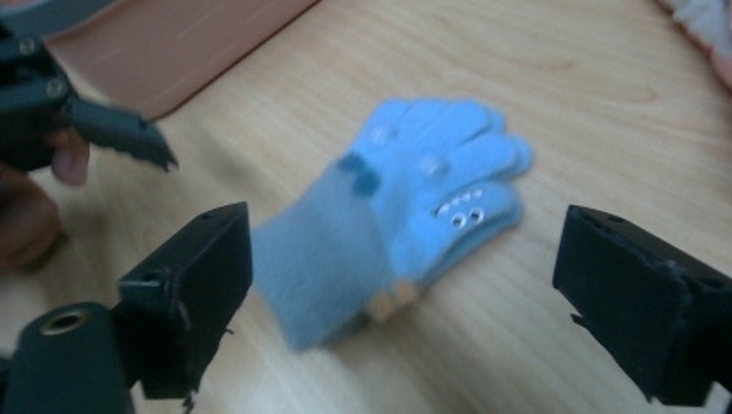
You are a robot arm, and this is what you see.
Query: What is the depth value of the point at (691, 318)?
Result: Close to 60 mm.
Query: Looking at this photo, what's the depth of the blue gloves seen at (406, 207)?
Result: The depth is 164 mm.
Query: Range to the point at (705, 111)?
Result: It's 168 mm away.
Query: Measured from the camera, is the point at (202, 304) farther than the point at (316, 326)?
Result: no
Query: what depth is the point at (135, 57) at
Result: Maybe 226 mm.
Query: how far between the point at (705, 111) and the blue gloves seen at (406, 207)
Result: It's about 142 mm.
Query: If you stretched a string from the point at (691, 318) straight to the point at (135, 57), how long would it be?
Result: Approximately 276 mm.
